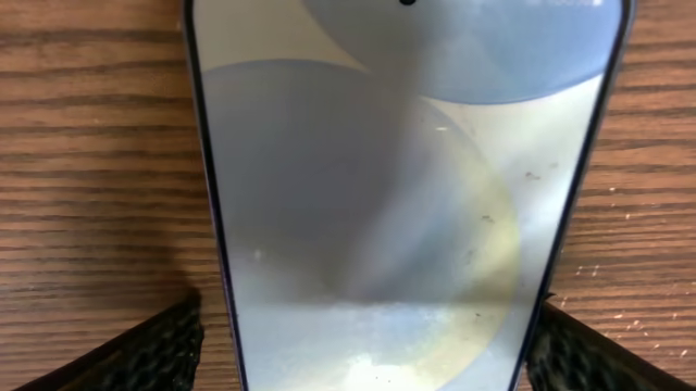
Operator: Relative to my fingertips, how far to the side is the phone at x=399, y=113? Answer in cm.
Robot: Right 1.0 cm.
Operator: I want to know how far the phone is from the camera. Answer in cm.
Robot: 6.5 cm.
